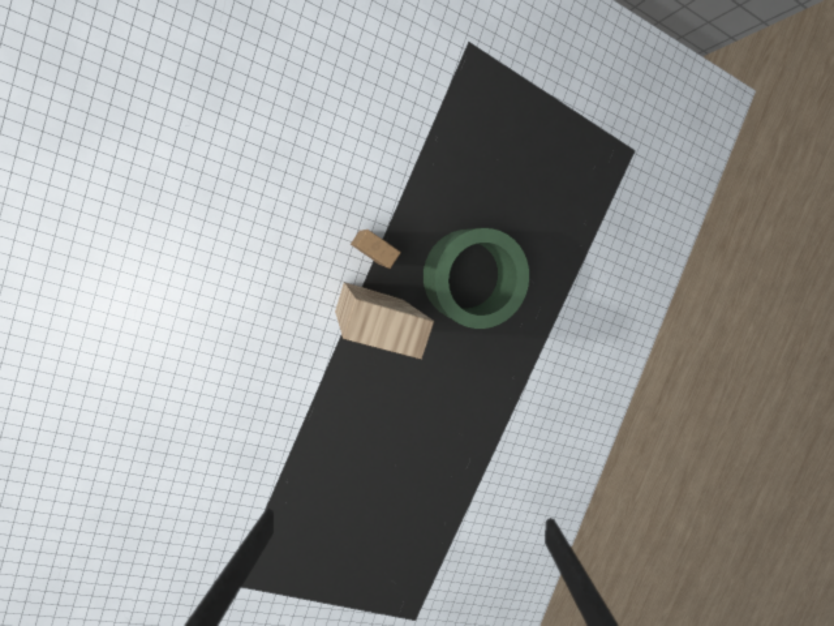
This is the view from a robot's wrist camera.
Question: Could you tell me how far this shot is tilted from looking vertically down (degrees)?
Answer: 17

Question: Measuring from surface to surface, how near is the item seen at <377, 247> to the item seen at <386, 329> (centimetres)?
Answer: 2.9

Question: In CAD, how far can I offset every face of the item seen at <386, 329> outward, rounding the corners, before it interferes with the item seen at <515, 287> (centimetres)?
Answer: 2.8

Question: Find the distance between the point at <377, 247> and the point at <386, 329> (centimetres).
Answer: 8.5

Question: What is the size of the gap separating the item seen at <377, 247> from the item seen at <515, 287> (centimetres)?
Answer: 4.4

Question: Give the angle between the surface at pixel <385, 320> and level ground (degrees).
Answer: 0

